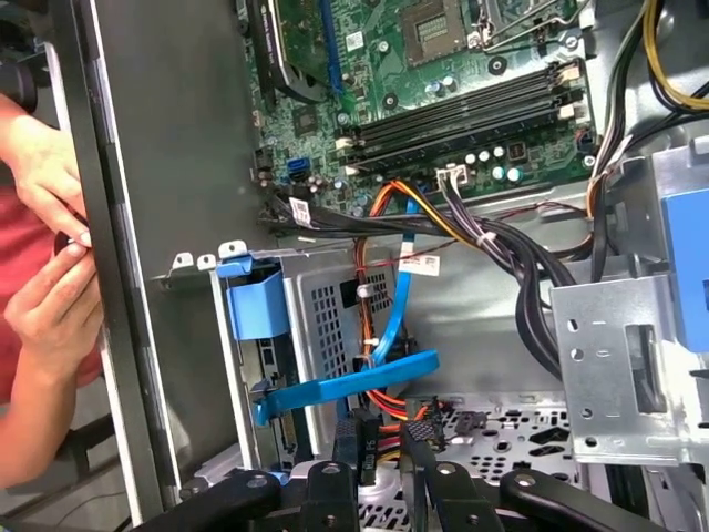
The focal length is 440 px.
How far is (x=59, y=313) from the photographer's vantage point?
1.399 feet

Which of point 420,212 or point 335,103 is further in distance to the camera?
point 335,103

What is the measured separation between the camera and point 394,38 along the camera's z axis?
0.311 m

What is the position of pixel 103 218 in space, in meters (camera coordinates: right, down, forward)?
(-0.129, -0.027, 0.228)

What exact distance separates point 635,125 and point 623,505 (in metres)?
0.210

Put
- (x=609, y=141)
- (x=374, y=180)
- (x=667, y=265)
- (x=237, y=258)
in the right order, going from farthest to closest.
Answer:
(x=374, y=180)
(x=609, y=141)
(x=237, y=258)
(x=667, y=265)

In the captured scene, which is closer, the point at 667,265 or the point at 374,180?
the point at 667,265

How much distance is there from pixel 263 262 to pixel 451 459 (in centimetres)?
15.6

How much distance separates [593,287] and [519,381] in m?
0.191

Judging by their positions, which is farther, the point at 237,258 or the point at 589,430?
the point at 237,258

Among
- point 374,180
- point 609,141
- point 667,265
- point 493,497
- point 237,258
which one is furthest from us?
point 374,180

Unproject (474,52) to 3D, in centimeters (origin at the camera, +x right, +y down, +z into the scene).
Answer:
(8.1, -14.4, 28.8)

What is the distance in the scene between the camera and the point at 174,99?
0.288m

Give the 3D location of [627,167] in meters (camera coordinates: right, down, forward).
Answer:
(0.095, -0.035, 0.150)

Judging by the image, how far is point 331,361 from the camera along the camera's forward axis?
9.44 inches

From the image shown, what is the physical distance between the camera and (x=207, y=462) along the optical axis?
0.255 meters

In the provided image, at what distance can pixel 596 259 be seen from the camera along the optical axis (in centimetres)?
20.7

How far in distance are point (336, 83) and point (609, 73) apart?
0.177 m

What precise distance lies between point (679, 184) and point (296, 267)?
16.0 cm

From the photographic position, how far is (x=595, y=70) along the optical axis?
10.46 inches

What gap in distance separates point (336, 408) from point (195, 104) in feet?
0.750

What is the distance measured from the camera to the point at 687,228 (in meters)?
0.123

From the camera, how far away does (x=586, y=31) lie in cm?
26.6
